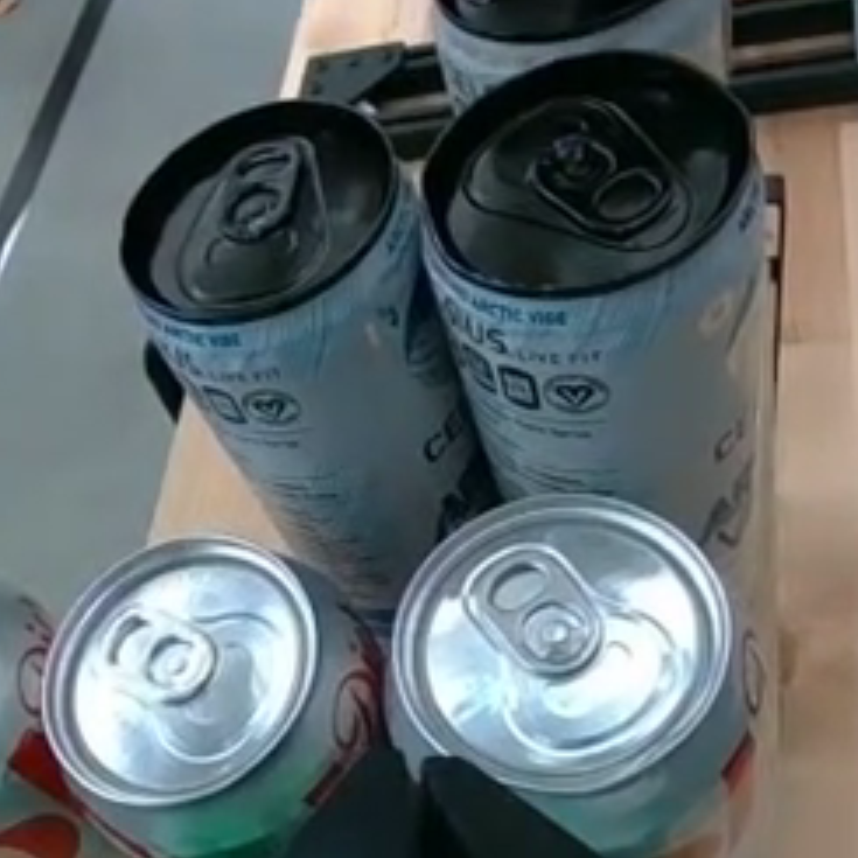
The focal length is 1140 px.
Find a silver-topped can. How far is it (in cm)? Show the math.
Pixel: (576, 649)
Endpoints: (413, 585), (752, 743)
Apparent size = √((752 - 413)² + (743 - 585)²) = 374 px
Real size ≈ 6.0 cm
Distance from the camera = focal length × real size / apparent size = 1140 × 6.0 / 374 = 18.3 cm
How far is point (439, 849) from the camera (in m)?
0.088
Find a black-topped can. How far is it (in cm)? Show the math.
Pixel: (523, 15)
Endpoints: (436, 36), (726, 36)
Apparent size = 726 - 436 = 290 px
Real size ≈ 5.3 cm
Distance from the camera = focal length × real size / apparent size = 1140 × 5.3 / 290 = 20.8 cm
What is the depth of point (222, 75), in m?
2.126
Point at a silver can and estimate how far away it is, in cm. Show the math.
Pixel: (211, 681)
Endpoints: (95, 814), (317, 575)
Apparent size = √((317 - 95)² + (814 - 575)²) = 326 px
Real size ≈ 5.7 cm
Distance from the camera = focal length × real size / apparent size = 1140 × 5.7 / 326 = 19.9 cm
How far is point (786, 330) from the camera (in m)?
0.509
